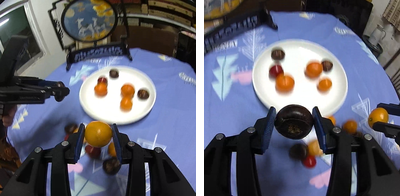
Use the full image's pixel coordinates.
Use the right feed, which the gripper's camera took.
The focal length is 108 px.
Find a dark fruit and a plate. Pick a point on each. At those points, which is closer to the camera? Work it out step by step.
Dark fruit: pixel (294, 122), depth ≈ 9.9 cm
Plate: pixel (337, 90), depth ≈ 27.8 cm
Depths: 9.9 < 27.8
Answer: dark fruit
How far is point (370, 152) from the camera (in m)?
0.046
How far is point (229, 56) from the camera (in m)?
0.321
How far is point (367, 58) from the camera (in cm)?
38.7
